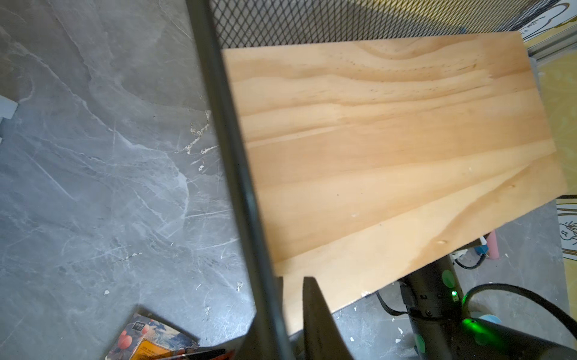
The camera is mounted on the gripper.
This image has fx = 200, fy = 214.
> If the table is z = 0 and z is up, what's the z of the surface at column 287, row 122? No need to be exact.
Roughly 0 mm.
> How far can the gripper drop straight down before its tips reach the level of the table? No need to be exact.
Roughly 19 mm.
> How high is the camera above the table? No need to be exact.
Roughly 117 mm.
